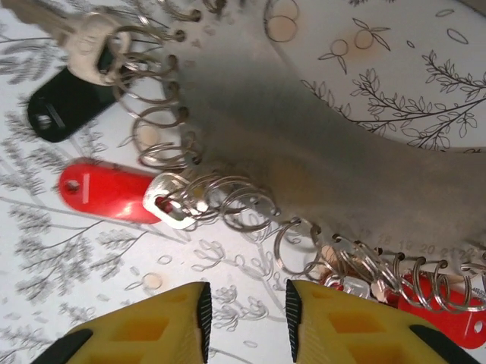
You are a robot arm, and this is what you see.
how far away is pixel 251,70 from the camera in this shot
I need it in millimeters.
Roughly 113 millimeters.

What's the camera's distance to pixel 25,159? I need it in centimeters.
Roughly 12.7 centimeters.

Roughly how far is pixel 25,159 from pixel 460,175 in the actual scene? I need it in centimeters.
Roughly 18.3 centimeters.

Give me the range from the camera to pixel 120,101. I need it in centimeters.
Roughly 11.8 centimeters.

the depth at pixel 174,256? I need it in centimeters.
Roughly 13.7 centimeters.

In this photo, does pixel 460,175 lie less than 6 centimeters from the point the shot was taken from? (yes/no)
No.

